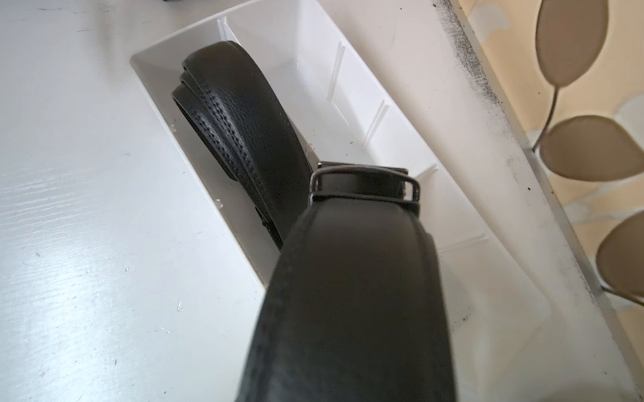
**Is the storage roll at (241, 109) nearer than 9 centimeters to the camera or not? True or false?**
False.

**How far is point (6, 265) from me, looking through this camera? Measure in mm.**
236 millimeters.

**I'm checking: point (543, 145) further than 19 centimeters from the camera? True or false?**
True.

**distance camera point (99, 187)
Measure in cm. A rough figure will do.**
27 centimeters, roughly.

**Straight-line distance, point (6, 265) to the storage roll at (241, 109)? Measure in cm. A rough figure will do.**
24 centimeters

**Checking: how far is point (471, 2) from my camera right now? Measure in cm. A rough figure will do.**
39 centimeters, roughly.

